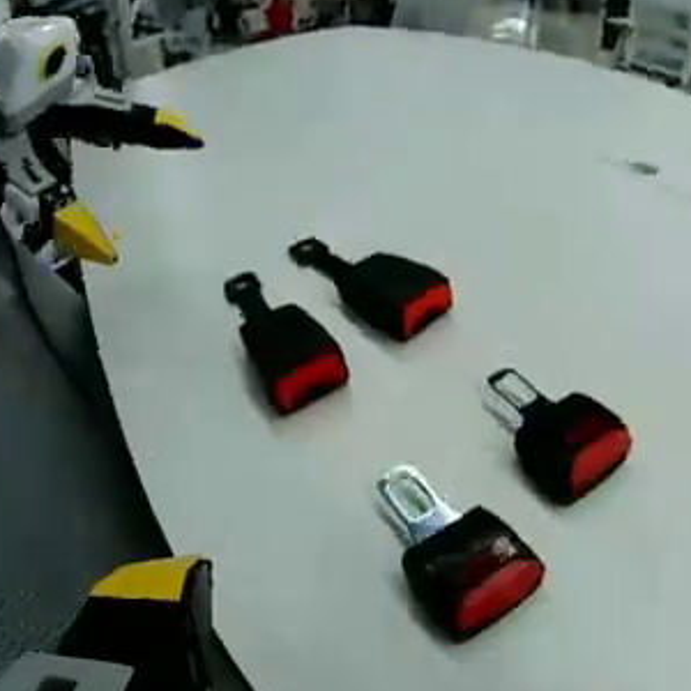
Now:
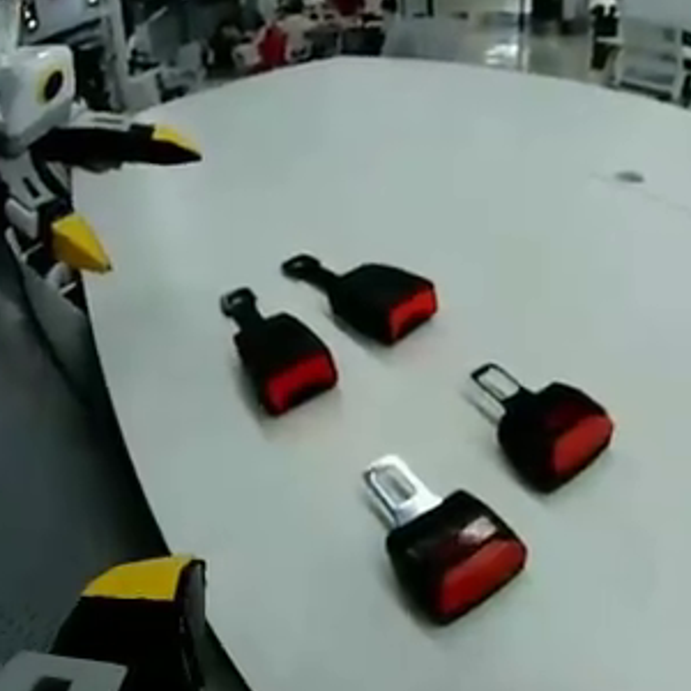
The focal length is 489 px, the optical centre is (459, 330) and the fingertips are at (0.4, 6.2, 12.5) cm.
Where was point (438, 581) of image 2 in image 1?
[457, 601]
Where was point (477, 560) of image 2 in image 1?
[497, 580]
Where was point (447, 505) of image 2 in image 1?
[466, 521]
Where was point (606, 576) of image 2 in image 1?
[620, 592]
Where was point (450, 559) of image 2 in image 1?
[469, 579]
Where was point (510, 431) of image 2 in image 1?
[527, 442]
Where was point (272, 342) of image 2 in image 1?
[280, 335]
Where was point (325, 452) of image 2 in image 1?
[336, 454]
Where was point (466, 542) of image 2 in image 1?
[485, 561]
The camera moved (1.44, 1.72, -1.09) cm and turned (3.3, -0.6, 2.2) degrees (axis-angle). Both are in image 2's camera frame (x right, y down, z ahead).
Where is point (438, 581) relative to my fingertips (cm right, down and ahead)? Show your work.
Same point in image 1: (457, 601)
Lens distortion: too large to triangulate
Depth ≈ 18.7 cm
Right of the camera ≈ -0.9 cm
Down from the camera ≈ 10.6 cm
Offset = (right, down, depth) - fingertips = (-0.9, 10.6, 18.7) - (0.4, 6.2, 12.5) = (-1.3, 4.4, 6.2) cm
Between the fingers? no
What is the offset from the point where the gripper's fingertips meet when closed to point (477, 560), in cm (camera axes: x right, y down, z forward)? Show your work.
Same point in image 1: (497, 580)
Lens distortion: too large to triangulate
Depth ≈ 19.5 cm
Right of the camera ≈ 0.8 cm
Down from the camera ≈ 10.0 cm
Offset = (right, down, depth) - fingertips = (0.8, 10.0, 19.5) - (0.4, 6.2, 12.5) = (0.4, 3.8, 7.0) cm
Between the fingers? no
